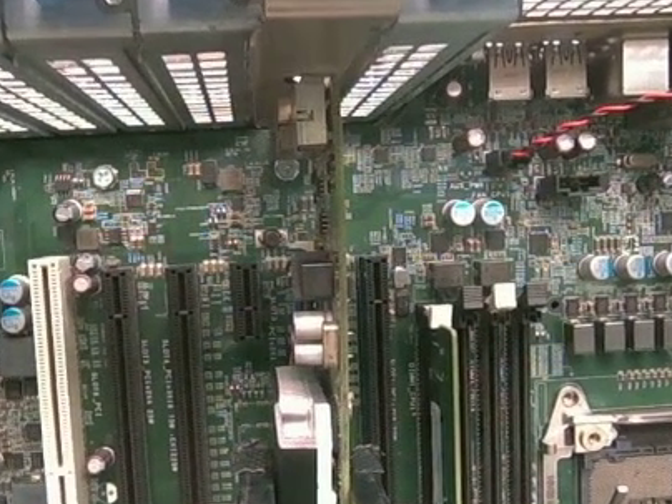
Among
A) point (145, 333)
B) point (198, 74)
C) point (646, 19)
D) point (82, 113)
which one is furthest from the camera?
point (145, 333)

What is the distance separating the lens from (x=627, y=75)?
199 mm

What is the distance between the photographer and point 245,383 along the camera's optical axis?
215 mm

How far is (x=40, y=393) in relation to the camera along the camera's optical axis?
19.6 centimetres

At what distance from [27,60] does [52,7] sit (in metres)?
0.016

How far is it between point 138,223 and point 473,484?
0.142 meters

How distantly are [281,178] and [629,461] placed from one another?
0.154 m

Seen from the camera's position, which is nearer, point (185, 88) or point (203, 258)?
point (185, 88)

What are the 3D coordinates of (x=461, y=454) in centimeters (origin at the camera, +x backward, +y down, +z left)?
(-21.8, 6.7, -4.1)

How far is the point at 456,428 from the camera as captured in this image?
205mm

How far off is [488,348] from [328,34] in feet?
0.465

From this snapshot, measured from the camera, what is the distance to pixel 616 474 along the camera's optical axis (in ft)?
0.759

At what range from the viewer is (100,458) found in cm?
20.4

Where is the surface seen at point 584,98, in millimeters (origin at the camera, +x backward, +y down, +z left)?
(-218, -49, -79)

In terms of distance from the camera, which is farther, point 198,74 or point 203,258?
point 203,258

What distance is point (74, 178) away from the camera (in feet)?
0.673

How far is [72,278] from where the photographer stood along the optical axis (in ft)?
0.660
